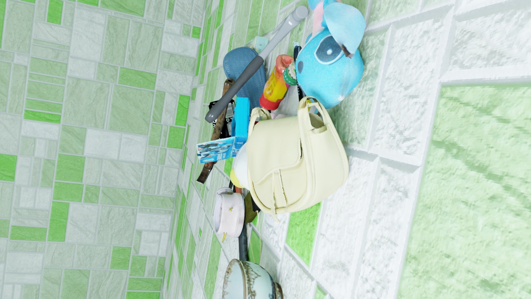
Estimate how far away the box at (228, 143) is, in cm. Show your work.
Endpoints: (249, 101), (199, 161)
True size ≈ 18.8 cm
Size in pixels = √((249 − 199)² + (161 − 101)²) = 78 px
Focal length ≈ 380 px
Depth = focal length × true size / size in pixels = 380 × 18.8 / 78 = 91.6 cm
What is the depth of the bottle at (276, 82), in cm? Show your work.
Endpoints: (290, 56), (266, 109)
True size ≈ 13.2 cm
Size in pixels = √((290 − 266)² + (109 − 56)²) = 58 px
Depth = focal length × true size / size in pixels = 380 × 13.2 / 58 = 86.5 cm
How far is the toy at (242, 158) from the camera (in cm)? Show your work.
Endpoints: (272, 112), (235, 186)
True size ≈ 17.8 cm
Size in pixels = √((272 − 235)² + (186 − 112)²) = 83 px
Depth = focal length × true size / size in pixels = 380 × 17.8 / 83 = 81.5 cm
